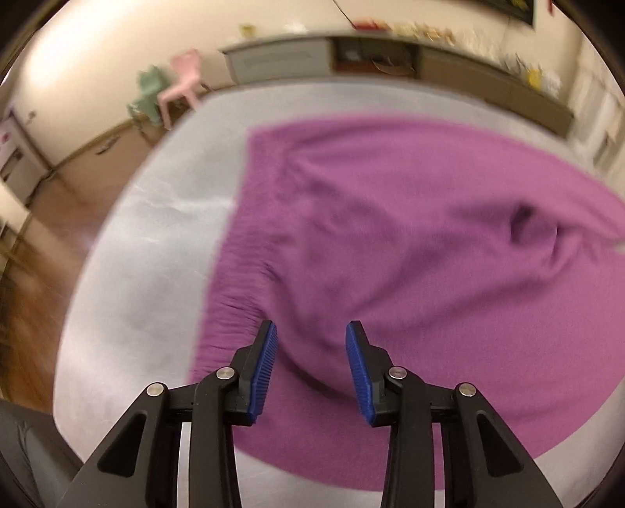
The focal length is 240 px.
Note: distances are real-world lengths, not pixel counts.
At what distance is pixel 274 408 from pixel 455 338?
0.118 m

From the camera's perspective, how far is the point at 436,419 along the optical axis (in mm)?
62

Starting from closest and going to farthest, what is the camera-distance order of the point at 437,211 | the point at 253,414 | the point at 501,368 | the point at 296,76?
the point at 253,414
the point at 501,368
the point at 437,211
the point at 296,76

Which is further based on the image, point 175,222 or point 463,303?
point 175,222

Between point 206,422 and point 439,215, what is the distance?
7.44 inches

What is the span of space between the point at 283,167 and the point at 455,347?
0.203 metres

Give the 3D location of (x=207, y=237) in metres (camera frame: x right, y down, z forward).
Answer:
(-0.085, -0.024, 0.190)

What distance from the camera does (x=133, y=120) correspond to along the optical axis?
4.582 ft

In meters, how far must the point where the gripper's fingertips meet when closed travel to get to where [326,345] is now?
0.017

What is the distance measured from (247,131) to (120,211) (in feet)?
0.616

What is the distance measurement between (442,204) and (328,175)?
0.323 ft

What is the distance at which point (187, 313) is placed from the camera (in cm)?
16.0

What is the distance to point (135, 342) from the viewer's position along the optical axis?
5.98 inches

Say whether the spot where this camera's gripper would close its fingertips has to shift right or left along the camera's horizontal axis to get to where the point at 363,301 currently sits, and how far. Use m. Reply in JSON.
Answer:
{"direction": "right", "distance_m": 0.034}

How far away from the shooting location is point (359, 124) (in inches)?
9.09

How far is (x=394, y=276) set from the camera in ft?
0.484

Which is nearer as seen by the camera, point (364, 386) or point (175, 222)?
point (364, 386)

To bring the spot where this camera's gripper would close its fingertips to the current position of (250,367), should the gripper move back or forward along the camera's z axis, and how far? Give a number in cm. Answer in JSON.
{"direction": "back", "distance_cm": 5.1}

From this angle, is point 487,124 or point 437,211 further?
point 487,124

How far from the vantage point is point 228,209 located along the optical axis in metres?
0.201

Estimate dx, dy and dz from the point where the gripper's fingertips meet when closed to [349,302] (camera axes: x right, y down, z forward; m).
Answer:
(0.025, -0.013, 0.015)

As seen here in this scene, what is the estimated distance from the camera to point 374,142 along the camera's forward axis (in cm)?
21.3

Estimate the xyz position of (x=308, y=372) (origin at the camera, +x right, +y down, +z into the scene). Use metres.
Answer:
(0.000, 0.062, 0.131)

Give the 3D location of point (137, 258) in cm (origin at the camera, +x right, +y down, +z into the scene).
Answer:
(-16.5, -0.8, 19.1)

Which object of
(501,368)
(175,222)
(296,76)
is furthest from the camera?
(296,76)

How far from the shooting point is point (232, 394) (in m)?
0.069

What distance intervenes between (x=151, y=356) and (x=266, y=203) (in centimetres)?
15.4
